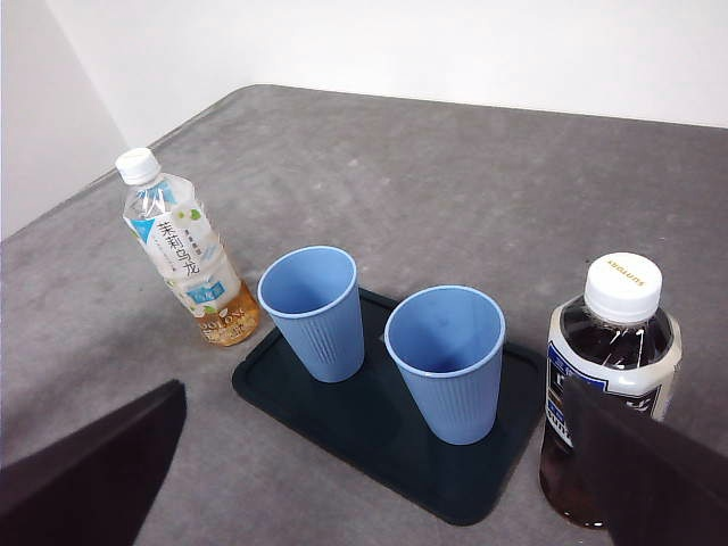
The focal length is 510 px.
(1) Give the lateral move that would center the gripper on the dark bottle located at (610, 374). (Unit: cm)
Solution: right by 10.9 cm
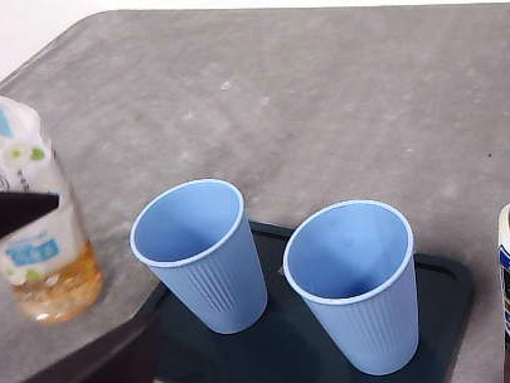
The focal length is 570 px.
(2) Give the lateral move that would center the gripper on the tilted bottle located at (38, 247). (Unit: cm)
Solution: left by 22.6 cm
